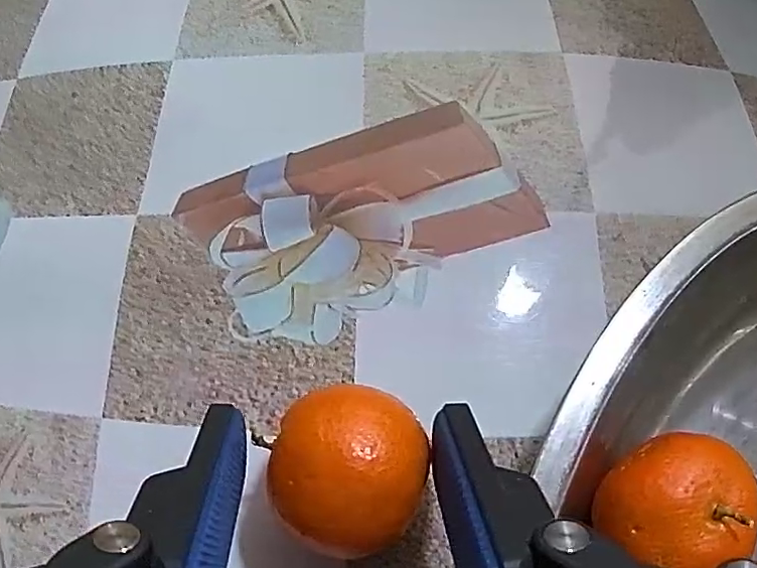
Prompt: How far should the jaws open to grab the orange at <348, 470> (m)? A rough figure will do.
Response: 0.03

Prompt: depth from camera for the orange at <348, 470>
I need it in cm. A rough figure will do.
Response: 11

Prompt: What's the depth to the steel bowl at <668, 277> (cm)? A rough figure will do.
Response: 12

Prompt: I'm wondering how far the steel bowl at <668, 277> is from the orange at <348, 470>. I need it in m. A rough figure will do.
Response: 0.08

